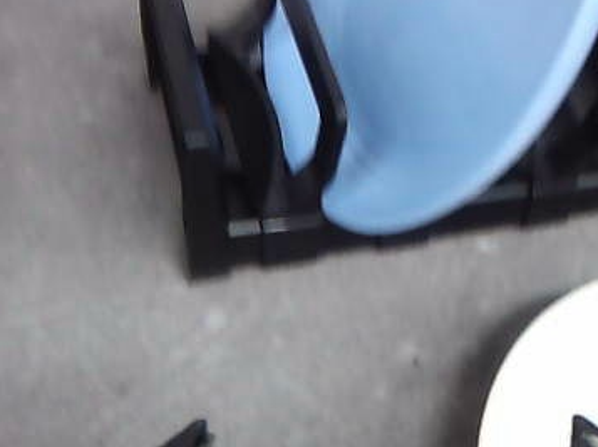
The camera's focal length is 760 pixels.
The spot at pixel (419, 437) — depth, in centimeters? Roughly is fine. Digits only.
28
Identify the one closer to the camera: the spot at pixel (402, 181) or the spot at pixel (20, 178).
spot at pixel (402, 181)
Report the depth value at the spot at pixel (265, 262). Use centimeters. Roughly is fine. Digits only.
31
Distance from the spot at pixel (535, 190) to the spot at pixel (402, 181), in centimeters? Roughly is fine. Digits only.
8
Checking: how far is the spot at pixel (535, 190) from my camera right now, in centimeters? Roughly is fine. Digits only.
33
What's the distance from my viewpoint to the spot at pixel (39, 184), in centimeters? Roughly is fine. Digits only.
33
